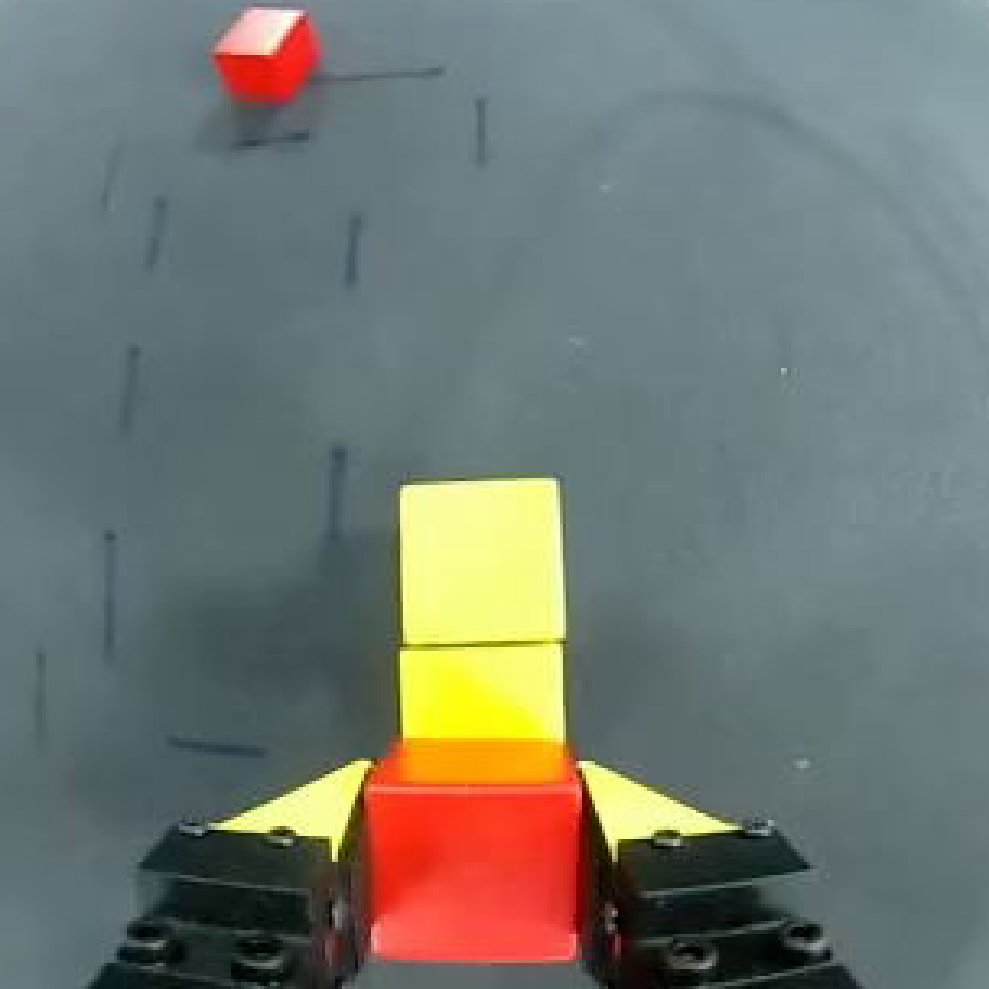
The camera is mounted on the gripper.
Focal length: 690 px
Prompt: Is the red cube near 268,50 supposed to come closer to the camera or go farther from the camera to get to the yellow cube near 479,538? Answer in JSON.
Response: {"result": "closer"}

Prompt: To reach the yellow cube near 479,538 in this image, which way should the red cube near 268,50 go vertically? Answer in JSON.
Response: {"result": "down"}

Prompt: Is the red cube near 268,50 on the right-hand or left-hand side of the yellow cube near 479,538 in this picture? Answer in JSON.
Response: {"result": "left"}

Prompt: Would the gripper, opening to 1 cm, be too small for the yellow cube near 479,538? Answer in JSON.
Response: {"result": true}

